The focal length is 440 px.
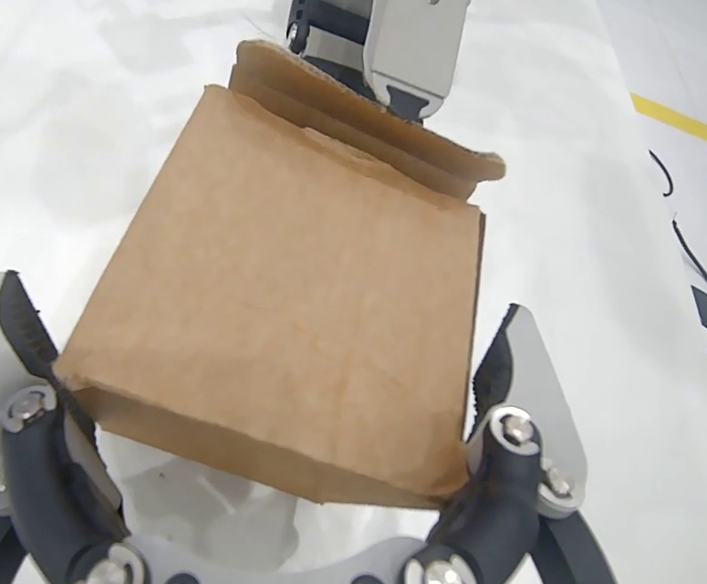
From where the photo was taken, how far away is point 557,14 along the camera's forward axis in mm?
405

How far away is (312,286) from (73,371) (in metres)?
0.05

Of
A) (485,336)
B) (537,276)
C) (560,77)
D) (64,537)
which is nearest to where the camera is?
(64,537)

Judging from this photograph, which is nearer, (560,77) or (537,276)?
(537,276)

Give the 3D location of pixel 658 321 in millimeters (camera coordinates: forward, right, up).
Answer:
(278, 177, -17)

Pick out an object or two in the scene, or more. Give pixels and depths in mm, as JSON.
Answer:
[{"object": "carton", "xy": [289, 256], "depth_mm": 96}]

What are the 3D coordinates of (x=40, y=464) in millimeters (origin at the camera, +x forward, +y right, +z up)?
(64, -51, -29)

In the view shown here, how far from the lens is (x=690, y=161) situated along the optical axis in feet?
5.34

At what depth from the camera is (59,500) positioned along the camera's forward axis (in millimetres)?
61

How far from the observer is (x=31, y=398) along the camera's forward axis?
70mm

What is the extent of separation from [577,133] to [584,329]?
0.520ft

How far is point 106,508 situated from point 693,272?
165.1 cm

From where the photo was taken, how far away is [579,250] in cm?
27.6

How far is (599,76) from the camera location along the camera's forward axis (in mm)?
384

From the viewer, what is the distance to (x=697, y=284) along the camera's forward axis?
134.8 cm

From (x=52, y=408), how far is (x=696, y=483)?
11.50 inches

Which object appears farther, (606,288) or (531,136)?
(531,136)

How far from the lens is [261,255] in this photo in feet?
0.31
